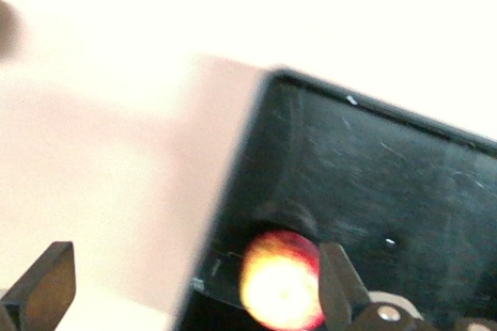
(1) Which way, right or left, must a person slide the box located at [410, 169] in this image to put it in line with the gripper?
1: right 2: left
Solution: 2
(2) Does the gripper undershoot the box located at [410, 169] with its fingertips when it advances 100mm in its pointing direction?
1: Yes 2: No
Solution: 1
